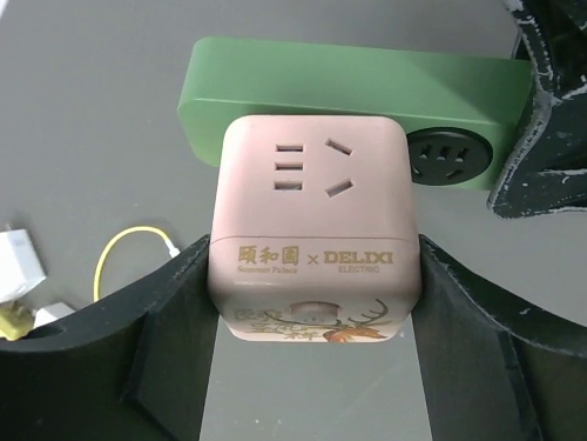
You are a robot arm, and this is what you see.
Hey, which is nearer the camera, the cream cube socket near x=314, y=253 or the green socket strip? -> the cream cube socket
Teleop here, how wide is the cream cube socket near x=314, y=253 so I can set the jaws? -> 5.4 centimetres
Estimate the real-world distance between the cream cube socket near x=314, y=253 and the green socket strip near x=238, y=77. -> 6.8 centimetres
